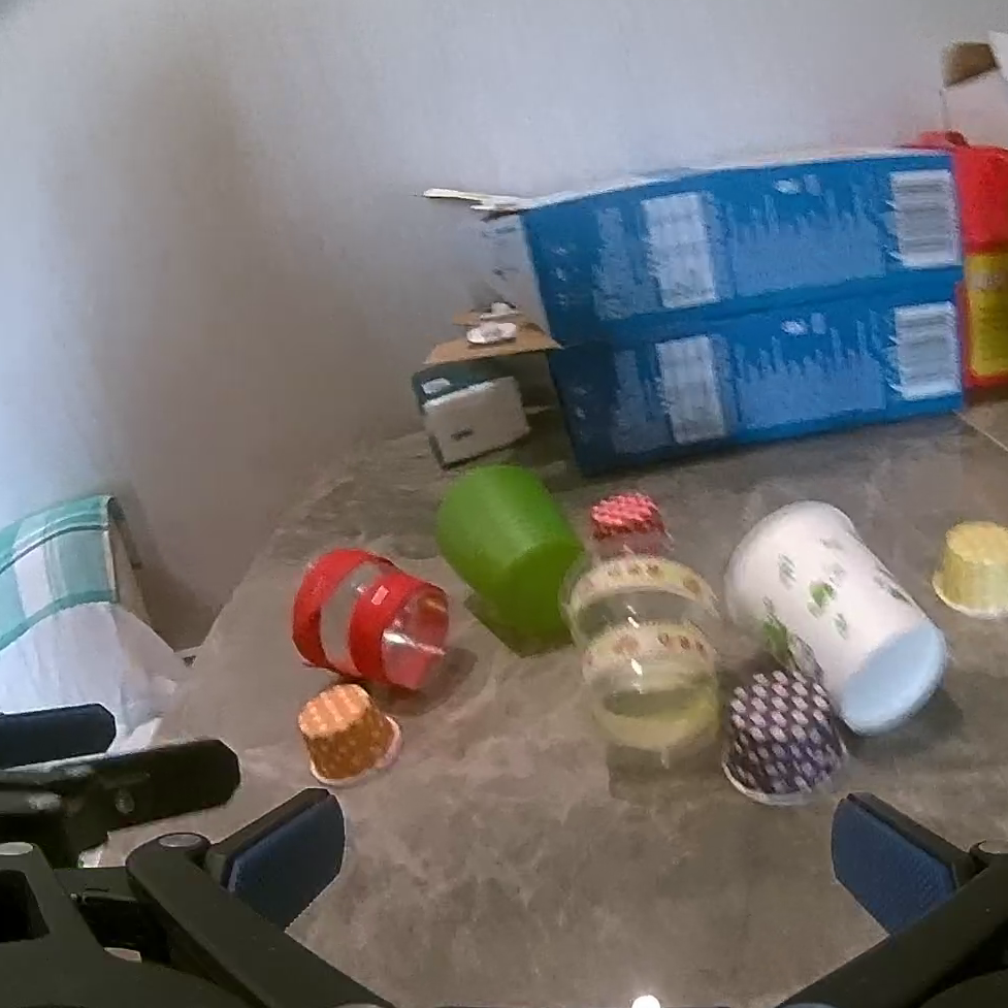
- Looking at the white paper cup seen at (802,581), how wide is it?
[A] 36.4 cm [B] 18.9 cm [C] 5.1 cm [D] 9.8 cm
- [C] 5.1 cm
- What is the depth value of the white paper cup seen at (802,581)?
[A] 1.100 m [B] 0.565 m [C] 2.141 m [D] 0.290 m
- [D] 0.290 m
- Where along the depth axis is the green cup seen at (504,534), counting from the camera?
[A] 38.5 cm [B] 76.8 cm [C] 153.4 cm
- [A] 38.5 cm
